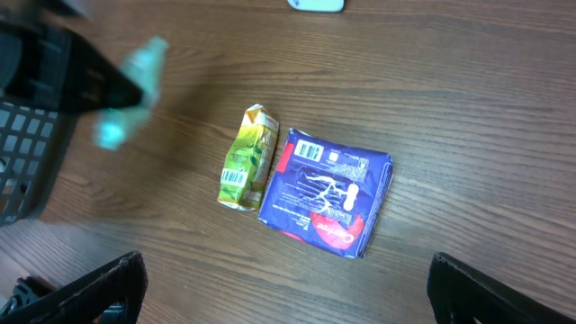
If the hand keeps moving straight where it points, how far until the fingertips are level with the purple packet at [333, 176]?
21.9 centimeters
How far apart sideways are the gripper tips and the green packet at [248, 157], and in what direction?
4.9 centimeters left
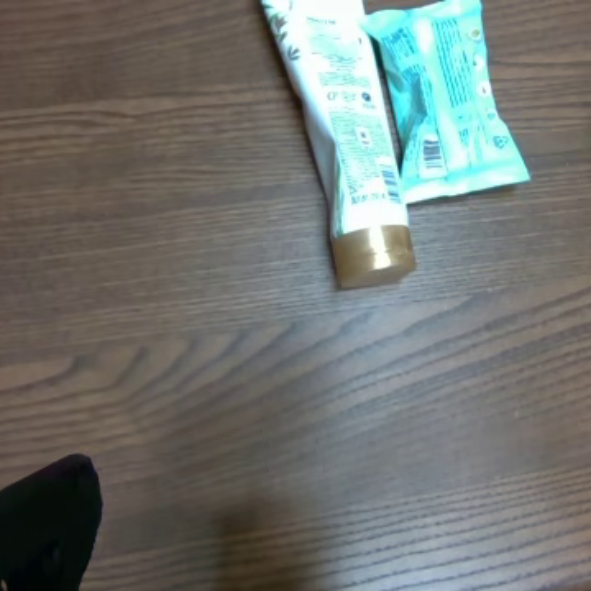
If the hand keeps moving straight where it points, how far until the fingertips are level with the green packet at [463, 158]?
27.5 centimeters
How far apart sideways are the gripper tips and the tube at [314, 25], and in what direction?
3.5 centimeters left
